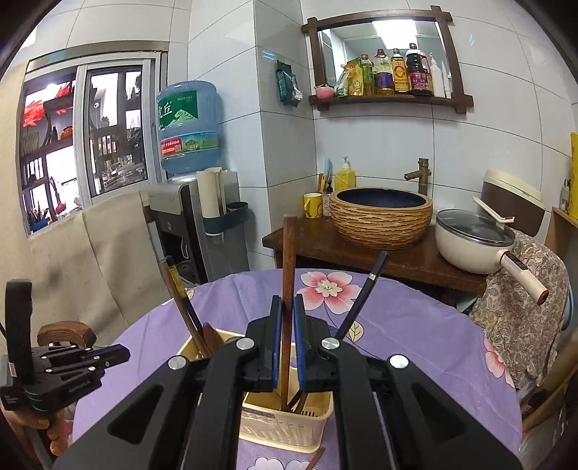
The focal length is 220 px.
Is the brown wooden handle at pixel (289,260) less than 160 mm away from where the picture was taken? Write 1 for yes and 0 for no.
1
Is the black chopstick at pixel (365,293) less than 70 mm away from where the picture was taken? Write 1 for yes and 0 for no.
0
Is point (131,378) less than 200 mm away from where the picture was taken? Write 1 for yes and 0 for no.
0
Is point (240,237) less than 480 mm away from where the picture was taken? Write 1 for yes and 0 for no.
0
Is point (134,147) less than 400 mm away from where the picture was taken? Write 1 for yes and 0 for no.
0
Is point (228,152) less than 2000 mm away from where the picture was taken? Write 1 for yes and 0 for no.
1
